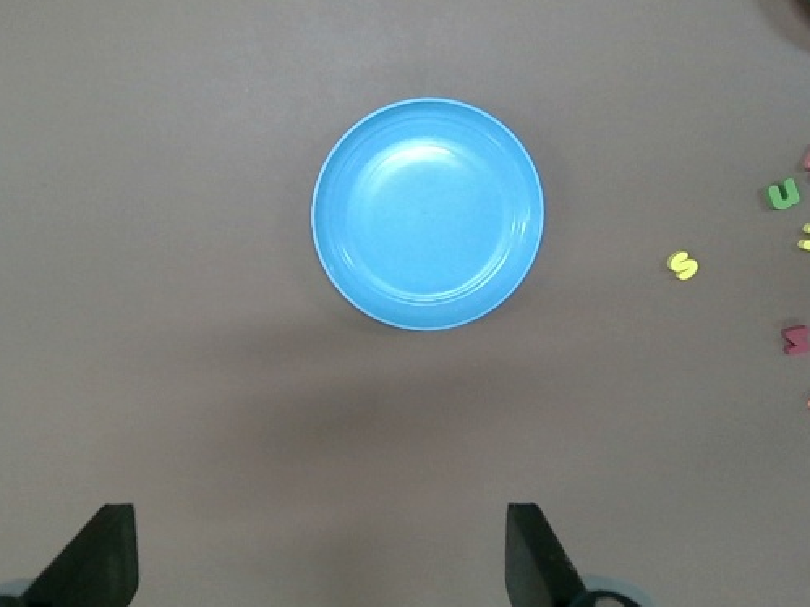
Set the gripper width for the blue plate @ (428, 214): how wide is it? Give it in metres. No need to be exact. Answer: It measures about 0.20 metres.
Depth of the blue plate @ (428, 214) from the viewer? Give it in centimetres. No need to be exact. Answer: 55 centimetres, roughly.
